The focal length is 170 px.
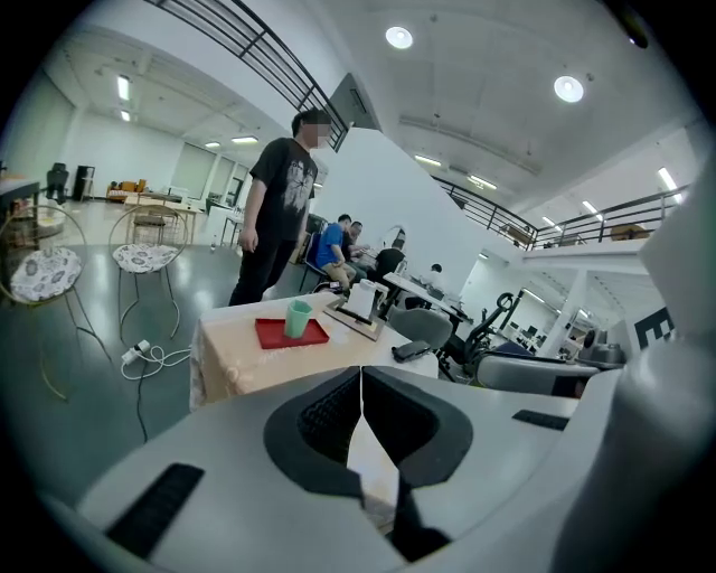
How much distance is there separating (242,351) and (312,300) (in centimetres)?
39.9

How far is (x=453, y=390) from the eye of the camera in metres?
0.069

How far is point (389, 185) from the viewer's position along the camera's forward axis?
324.3 centimetres

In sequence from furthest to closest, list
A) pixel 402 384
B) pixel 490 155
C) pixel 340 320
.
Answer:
pixel 490 155, pixel 340 320, pixel 402 384

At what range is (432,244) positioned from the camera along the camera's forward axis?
3194mm

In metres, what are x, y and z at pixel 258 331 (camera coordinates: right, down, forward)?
(-0.255, 0.120, 0.386)

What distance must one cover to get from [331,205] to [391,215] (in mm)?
1381

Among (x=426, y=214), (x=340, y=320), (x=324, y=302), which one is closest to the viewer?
(x=340, y=320)

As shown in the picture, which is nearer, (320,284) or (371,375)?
(371,375)

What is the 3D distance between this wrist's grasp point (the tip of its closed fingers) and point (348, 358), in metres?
0.381

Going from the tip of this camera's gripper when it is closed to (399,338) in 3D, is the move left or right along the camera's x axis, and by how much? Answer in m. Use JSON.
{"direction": "right", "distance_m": 0.168}

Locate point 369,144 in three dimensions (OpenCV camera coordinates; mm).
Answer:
(240, -3194, 3208)

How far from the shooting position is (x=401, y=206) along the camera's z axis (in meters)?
3.255

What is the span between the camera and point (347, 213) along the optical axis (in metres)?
3.585

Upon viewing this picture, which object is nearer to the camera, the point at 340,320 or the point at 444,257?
the point at 340,320

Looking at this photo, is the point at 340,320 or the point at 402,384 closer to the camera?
the point at 402,384

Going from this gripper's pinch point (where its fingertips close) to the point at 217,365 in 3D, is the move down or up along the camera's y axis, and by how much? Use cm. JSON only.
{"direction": "down", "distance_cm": 11.7}

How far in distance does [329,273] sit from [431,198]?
2.661 metres

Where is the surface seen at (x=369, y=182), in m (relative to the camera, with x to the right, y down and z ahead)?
(0.229, -2.215, 3.346)

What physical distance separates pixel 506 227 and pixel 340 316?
5.714 meters

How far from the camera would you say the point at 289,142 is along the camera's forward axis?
0.739 metres

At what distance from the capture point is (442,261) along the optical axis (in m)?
3.183

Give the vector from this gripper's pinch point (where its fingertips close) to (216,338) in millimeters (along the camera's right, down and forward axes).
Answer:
(-330, 68, 196)

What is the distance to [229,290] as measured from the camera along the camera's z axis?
1531 mm

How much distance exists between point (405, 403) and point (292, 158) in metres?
1.094

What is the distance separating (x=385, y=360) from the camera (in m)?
0.512

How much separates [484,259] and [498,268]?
517 mm
